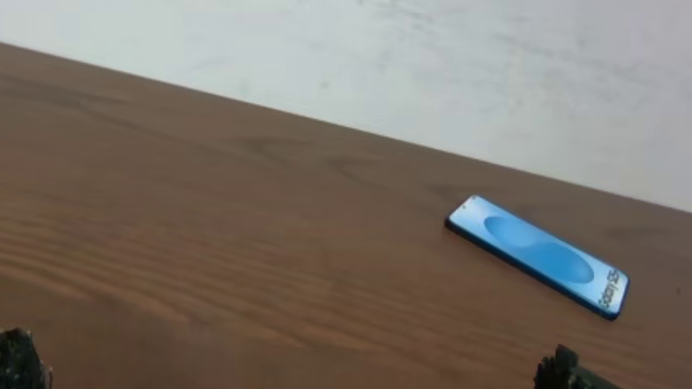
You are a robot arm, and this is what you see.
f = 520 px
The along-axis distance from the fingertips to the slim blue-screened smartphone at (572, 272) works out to 30.3 centimeters.
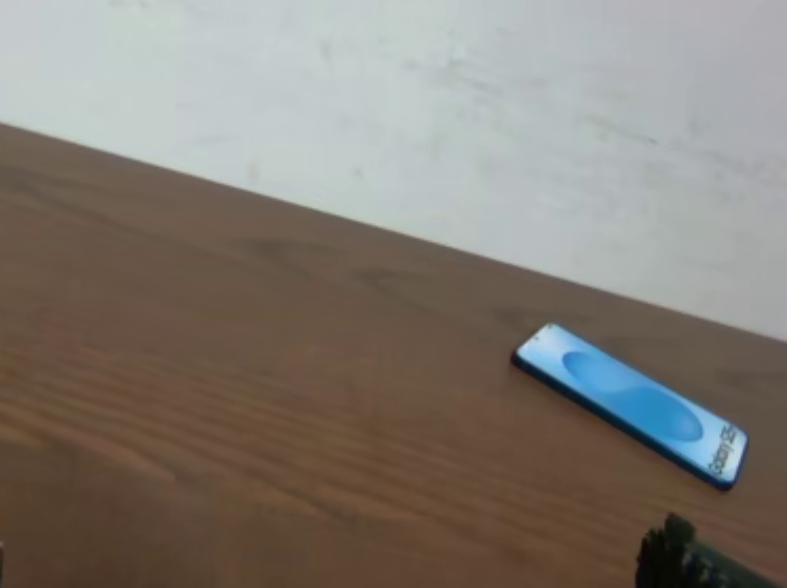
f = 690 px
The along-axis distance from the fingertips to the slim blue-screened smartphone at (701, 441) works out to 29.6 centimeters.
